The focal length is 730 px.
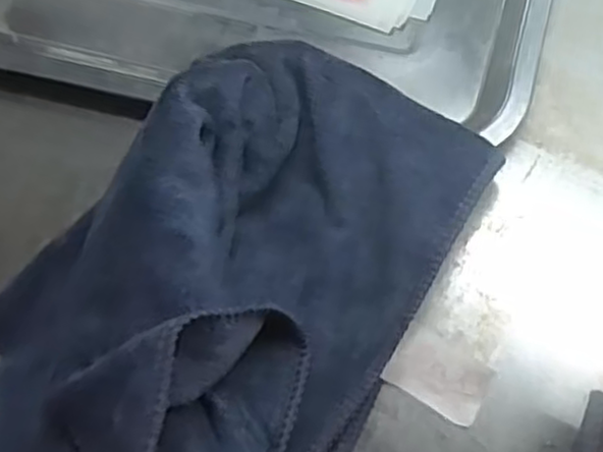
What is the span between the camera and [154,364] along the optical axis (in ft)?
0.832

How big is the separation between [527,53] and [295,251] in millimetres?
141

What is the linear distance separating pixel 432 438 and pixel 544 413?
47mm

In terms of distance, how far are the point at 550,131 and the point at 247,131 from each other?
144 millimetres

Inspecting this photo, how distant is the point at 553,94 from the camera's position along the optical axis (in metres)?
0.339

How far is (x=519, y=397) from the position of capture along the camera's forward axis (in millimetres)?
306

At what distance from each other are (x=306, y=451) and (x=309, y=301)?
0.057 metres

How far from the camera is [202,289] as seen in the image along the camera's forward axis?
0.923ft

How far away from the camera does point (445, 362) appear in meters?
0.315

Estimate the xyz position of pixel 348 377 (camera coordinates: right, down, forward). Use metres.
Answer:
(0.021, 0.061, 0.312)

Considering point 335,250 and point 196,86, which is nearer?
point 196,86

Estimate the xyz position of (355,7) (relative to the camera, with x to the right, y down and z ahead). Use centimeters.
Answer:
(2.8, -11.3, 36.7)

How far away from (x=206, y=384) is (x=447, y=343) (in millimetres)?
104

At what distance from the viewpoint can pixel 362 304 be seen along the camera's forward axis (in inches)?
12.44

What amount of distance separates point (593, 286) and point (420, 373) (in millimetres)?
85

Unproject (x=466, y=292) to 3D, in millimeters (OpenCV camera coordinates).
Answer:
(74, 30, 322)

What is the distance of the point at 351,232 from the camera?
0.324 metres

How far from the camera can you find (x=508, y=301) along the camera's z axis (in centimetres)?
31.8

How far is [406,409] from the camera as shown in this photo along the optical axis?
0.316 m
